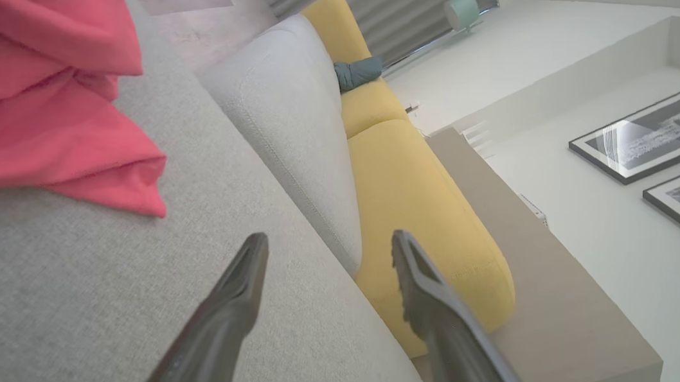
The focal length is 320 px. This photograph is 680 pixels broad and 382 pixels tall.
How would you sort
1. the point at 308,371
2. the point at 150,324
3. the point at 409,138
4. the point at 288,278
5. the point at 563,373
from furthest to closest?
1. the point at 409,138
2. the point at 563,373
3. the point at 288,278
4. the point at 308,371
5. the point at 150,324

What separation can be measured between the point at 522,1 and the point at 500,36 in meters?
0.84

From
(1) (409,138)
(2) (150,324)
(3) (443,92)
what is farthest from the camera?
(3) (443,92)

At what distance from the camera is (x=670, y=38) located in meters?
1.75

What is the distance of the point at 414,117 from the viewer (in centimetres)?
231.5

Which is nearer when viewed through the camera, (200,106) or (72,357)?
(72,357)

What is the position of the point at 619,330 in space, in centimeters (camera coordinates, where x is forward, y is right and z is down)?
(74.0, 68.4, 34.2)

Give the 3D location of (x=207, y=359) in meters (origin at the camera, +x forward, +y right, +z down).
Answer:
(0.060, -0.027, 0.035)

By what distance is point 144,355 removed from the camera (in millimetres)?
160

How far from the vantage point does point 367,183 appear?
125.3cm

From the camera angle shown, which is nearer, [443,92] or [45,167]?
[45,167]

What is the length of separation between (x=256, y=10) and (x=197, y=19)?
4.546 ft

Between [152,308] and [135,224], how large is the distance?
0.06 meters

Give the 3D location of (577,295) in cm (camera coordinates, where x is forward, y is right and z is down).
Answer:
(85.4, 65.7, 28.8)

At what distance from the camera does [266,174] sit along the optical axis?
0.44 m

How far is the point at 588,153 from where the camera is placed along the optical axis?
5.192 feet

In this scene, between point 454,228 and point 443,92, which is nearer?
point 454,228

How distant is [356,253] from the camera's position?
815mm

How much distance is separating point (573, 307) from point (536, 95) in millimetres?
1484

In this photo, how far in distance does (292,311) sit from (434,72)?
114.91 inches

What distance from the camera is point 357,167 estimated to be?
1.41m

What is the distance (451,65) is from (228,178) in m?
2.84

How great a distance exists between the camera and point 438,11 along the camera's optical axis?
3.43 m
